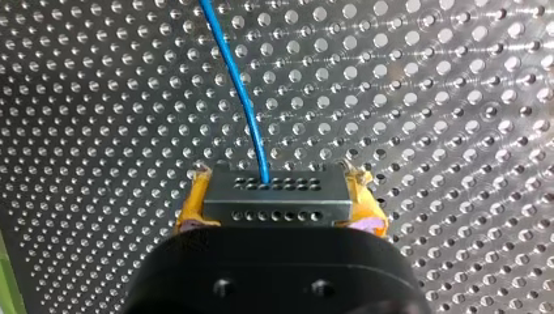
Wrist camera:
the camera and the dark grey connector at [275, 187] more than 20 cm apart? No.
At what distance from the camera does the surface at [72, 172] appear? 38.5 cm.
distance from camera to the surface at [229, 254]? 8.0 cm.
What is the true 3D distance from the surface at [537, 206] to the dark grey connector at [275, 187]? 23.5 cm.
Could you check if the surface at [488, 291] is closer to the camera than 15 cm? No.
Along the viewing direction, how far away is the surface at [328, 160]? 30.3 cm.
